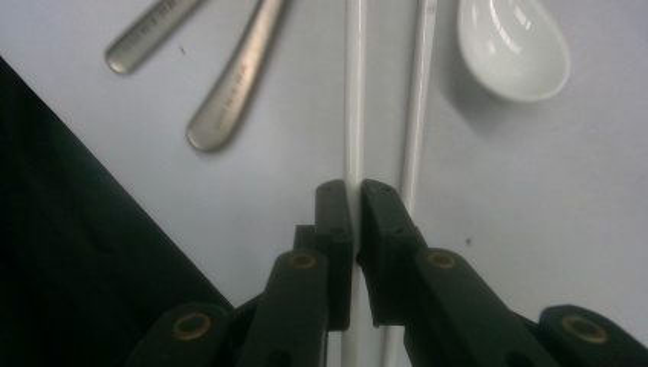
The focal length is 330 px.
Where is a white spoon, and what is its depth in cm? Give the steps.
Position in the image: (514, 48)
Opposite edges: (460, 51), (567, 51)
Size in the image = 567 - 460 = 107 px
Real size: about 4.2 cm
Distance = focal length * real size / size in the image = 330 * 4.2 / 107 = 13.0 cm
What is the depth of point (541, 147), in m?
0.152
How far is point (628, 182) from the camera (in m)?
0.154
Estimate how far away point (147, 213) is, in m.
0.142
